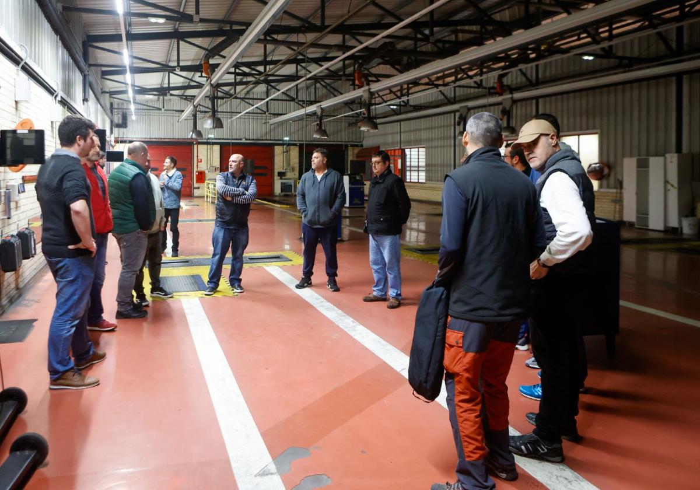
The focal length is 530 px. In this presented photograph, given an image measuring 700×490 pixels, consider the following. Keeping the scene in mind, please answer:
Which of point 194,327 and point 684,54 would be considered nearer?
point 194,327

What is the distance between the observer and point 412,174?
88.4 feet

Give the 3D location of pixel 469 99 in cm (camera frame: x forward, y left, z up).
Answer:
(2155, -481, 587)

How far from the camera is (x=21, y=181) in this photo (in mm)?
6652

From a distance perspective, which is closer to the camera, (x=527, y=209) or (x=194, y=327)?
(x=527, y=209)

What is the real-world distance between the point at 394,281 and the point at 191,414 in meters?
3.18

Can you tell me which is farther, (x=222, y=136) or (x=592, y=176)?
(x=222, y=136)

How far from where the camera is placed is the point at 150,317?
5582 mm

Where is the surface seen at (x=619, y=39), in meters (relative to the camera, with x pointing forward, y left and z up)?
(10.74, -5.42, 4.12)

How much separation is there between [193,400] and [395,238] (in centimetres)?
311

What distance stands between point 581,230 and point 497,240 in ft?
1.67

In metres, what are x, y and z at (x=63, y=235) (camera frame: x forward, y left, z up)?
(3.55, 1.90, 0.06)

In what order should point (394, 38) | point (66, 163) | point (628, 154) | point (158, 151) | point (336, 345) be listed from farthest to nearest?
point (158, 151)
point (628, 154)
point (394, 38)
point (336, 345)
point (66, 163)

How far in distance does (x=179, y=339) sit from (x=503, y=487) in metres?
3.25

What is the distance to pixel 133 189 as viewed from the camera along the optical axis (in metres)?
5.25

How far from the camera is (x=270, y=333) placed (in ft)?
16.6

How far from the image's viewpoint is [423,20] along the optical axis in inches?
522

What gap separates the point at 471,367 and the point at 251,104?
91.9 ft

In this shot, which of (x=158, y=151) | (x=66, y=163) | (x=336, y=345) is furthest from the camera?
(x=158, y=151)

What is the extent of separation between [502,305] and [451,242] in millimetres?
365

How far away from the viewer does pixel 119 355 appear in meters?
4.42

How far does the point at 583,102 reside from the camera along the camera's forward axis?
54.7ft

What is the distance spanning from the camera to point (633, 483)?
2588 mm
